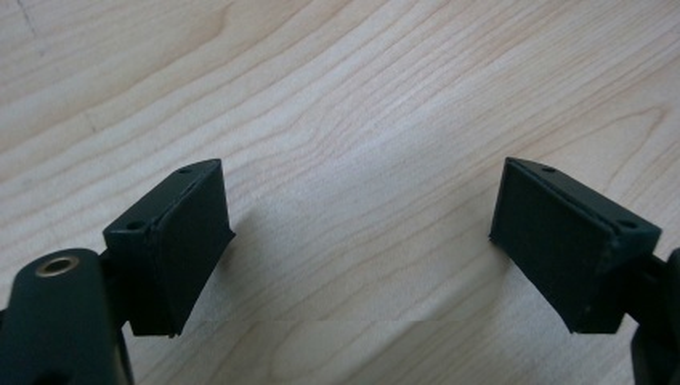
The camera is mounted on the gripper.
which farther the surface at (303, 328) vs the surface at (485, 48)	the surface at (485, 48)
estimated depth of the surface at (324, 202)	10.7 cm
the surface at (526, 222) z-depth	7.7 cm
